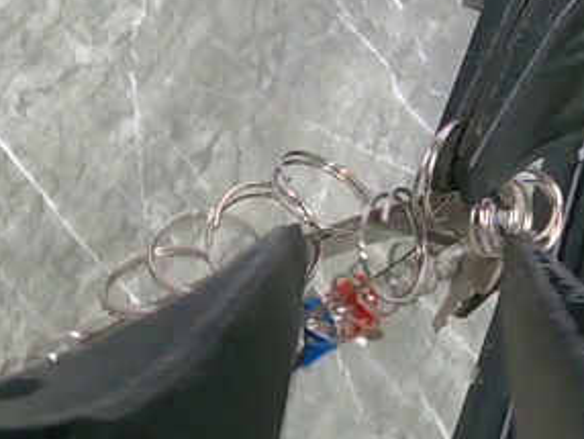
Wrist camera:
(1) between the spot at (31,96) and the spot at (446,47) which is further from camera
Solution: the spot at (446,47)
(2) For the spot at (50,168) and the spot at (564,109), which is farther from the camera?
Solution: the spot at (50,168)
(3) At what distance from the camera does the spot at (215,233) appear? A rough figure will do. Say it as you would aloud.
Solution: nineteen inches
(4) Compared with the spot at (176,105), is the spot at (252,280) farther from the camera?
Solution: no
